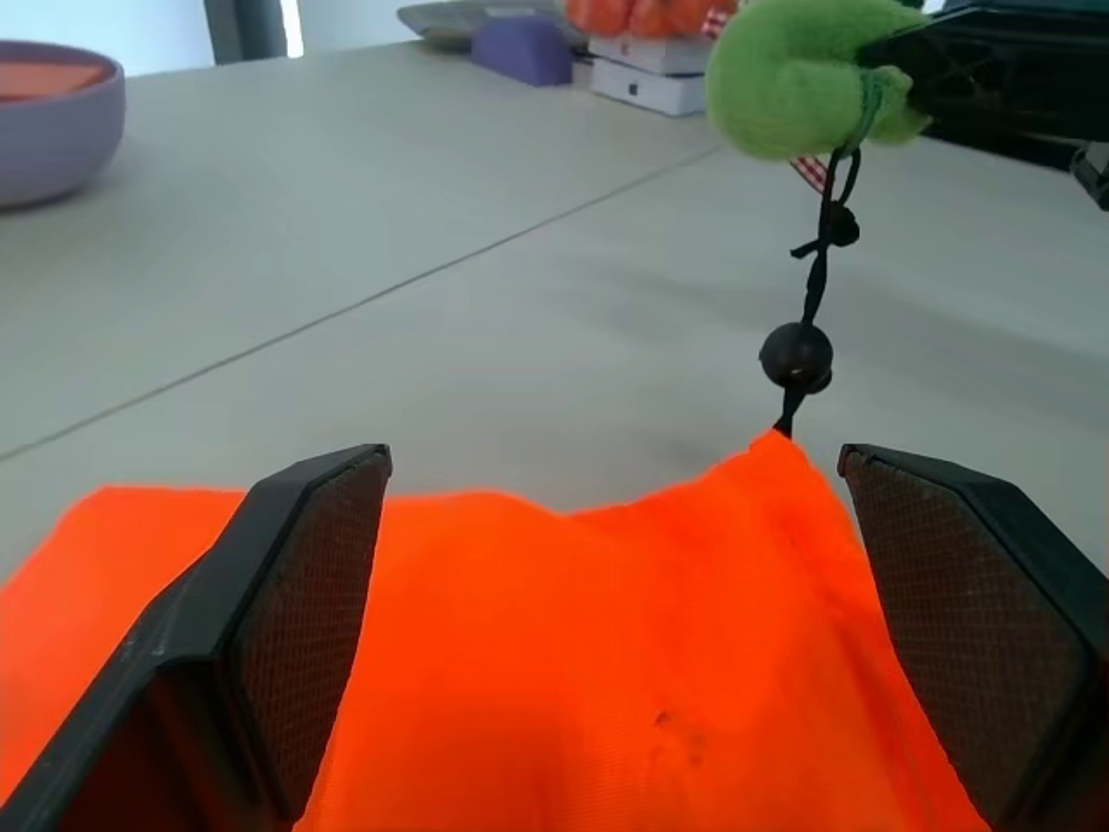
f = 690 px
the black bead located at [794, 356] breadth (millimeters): 17
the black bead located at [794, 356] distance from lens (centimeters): 16.7
